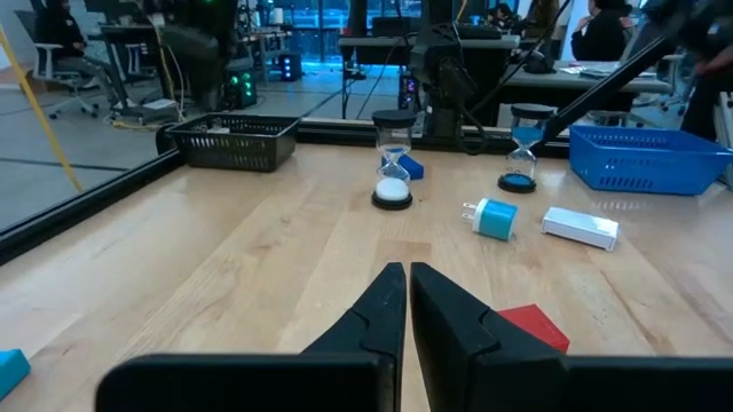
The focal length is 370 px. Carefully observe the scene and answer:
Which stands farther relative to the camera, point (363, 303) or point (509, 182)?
point (509, 182)

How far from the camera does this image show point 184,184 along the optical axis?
458 mm

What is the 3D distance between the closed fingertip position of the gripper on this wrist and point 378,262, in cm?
20.5

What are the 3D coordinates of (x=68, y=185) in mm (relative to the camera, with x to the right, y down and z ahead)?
(-1935, -155, 2357)

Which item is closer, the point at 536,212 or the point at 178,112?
the point at 536,212

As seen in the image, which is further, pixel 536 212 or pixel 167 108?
pixel 167 108

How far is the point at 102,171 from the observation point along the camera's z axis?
2.597 m

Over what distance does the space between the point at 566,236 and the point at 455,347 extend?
0.328m

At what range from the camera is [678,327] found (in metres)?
0.248

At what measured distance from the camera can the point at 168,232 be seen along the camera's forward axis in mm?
352

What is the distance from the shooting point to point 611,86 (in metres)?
0.511

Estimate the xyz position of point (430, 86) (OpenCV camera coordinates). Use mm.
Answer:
(93, -189, 565)

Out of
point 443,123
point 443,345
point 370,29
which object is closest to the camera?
point 443,345

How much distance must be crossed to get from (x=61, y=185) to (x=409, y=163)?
108.57 inches

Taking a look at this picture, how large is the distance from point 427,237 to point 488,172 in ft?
0.676

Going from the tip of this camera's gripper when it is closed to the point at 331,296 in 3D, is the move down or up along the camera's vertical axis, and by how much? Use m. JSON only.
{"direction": "down", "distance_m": 0.045}

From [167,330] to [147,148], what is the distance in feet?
10.971

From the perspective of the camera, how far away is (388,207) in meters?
0.399

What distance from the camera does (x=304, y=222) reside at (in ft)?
1.228

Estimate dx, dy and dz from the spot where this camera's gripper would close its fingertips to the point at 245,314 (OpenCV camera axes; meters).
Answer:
(-0.096, 0.053, 0.146)

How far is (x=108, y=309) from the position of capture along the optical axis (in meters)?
0.257

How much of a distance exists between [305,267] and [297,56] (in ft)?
16.427

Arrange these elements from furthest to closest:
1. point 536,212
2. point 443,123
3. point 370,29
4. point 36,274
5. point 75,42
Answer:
point 75,42
point 370,29
point 443,123
point 536,212
point 36,274

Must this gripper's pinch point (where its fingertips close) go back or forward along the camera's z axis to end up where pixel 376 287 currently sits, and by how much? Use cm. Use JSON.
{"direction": "back", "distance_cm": 2.3}

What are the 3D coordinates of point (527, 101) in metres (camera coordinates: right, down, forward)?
(0.379, -0.261, 0.886)

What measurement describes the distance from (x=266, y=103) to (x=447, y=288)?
4457 millimetres

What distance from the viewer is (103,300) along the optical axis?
266mm
